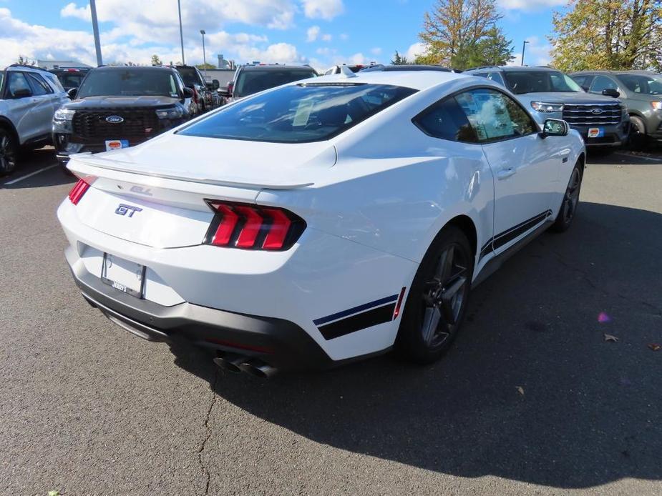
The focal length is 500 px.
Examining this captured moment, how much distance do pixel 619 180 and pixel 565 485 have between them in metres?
7.73

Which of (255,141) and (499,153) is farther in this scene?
(499,153)

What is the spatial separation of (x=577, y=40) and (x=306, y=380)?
24681 millimetres

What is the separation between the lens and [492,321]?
3455mm

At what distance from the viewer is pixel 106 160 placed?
251 cm

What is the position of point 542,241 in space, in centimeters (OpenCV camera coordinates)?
(220, -6, 519)

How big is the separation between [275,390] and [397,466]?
80 centimetres

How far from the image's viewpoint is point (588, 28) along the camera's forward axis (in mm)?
21453

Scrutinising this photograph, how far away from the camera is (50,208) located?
645 cm

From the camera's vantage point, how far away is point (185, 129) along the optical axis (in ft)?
10.4

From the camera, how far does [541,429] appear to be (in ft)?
7.82

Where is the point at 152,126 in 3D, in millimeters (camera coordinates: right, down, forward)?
(-2569, -1749, 7176)

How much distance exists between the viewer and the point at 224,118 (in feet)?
10.6

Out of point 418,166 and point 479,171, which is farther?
point 479,171

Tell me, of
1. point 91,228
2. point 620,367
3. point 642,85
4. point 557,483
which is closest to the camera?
point 557,483

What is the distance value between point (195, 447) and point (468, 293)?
6.08 feet

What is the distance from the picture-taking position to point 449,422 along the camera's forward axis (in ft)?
8.00

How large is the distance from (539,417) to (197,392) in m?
1.76

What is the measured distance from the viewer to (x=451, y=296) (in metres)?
2.91

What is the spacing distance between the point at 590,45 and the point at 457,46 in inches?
494

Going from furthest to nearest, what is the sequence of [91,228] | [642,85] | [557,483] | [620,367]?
1. [642,85]
2. [620,367]
3. [91,228]
4. [557,483]

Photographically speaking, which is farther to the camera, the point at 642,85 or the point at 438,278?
the point at 642,85

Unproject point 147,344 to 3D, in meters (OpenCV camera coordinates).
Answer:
(-1.14, 0.61, 3.11)
